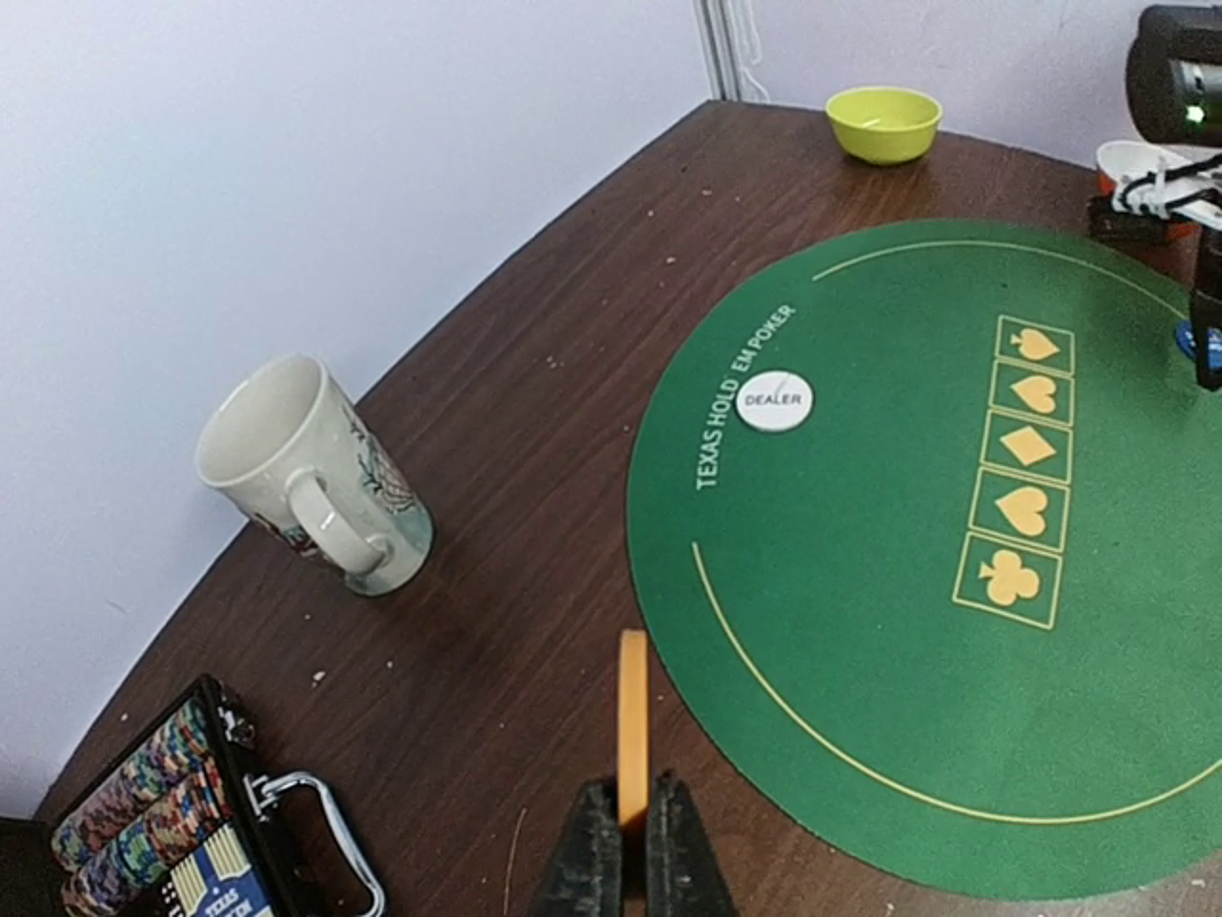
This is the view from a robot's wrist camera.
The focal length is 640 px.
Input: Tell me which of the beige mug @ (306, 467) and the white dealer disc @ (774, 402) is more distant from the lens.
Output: The white dealer disc.
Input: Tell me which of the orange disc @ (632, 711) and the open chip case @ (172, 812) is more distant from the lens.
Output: The open chip case.
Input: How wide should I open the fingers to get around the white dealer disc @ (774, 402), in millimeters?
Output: 48 mm.
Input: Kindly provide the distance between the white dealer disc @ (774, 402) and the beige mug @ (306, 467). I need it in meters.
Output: 0.271 m.
